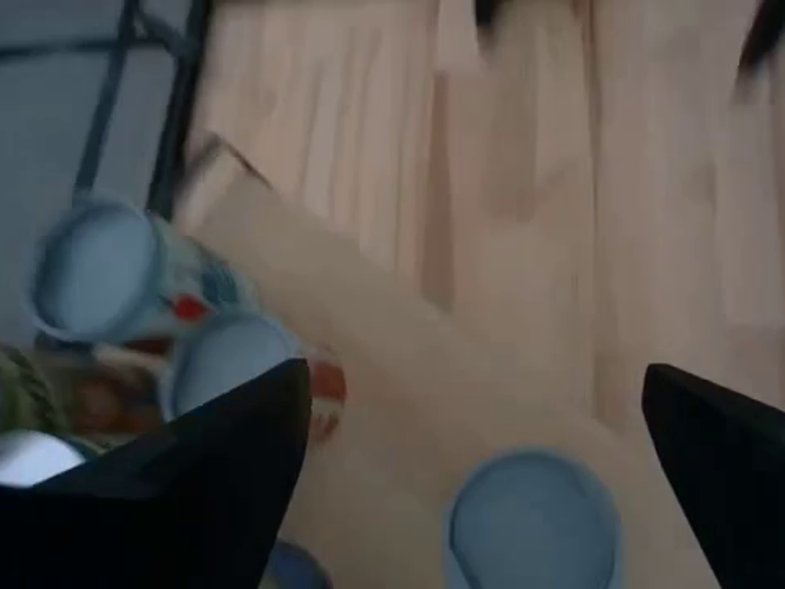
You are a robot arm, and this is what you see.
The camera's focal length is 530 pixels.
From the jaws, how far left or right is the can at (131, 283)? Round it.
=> Probably 14 centimeters left.
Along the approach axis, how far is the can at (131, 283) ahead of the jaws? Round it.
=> I'd say 11 centimeters.
